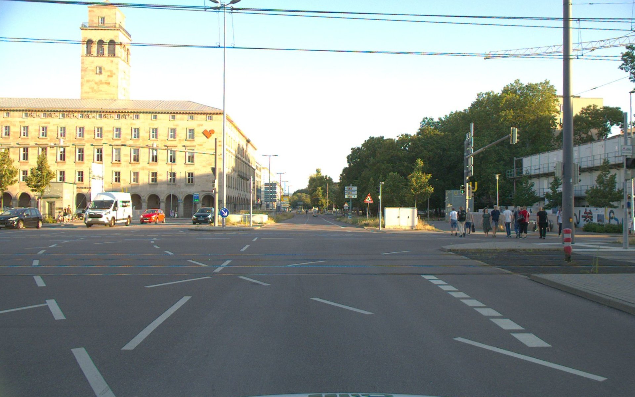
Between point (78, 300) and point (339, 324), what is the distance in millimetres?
4202

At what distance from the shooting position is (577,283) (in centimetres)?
927

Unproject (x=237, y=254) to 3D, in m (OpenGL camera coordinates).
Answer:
(-2.57, -1.69, -16.06)

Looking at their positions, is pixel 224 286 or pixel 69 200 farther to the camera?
pixel 69 200

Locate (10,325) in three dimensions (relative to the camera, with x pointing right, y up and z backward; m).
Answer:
(-3.84, -1.52, -6.55)

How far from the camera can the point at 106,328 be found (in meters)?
6.34

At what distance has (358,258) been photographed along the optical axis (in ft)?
48.8

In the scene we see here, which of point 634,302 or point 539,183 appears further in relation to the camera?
point 539,183

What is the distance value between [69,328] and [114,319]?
62 centimetres

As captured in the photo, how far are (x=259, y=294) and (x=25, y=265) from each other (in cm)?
732

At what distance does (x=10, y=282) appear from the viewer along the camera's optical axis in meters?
9.97

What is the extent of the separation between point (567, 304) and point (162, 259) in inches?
402

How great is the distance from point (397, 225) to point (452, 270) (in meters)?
33.7

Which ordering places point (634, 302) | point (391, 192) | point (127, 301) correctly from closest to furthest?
1. point (634, 302)
2. point (127, 301)
3. point (391, 192)

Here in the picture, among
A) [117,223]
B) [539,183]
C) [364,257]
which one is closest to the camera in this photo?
[364,257]

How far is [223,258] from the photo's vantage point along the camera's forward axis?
14866mm

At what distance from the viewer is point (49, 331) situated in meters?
6.20

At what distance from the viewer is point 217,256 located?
51.2 feet

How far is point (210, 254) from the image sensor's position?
16166 mm

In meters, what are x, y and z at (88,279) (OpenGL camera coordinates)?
(-4.57, -1.56, -10.41)

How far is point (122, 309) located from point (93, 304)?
0.67m

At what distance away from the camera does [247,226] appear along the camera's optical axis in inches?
1482

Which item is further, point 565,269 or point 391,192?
point 391,192
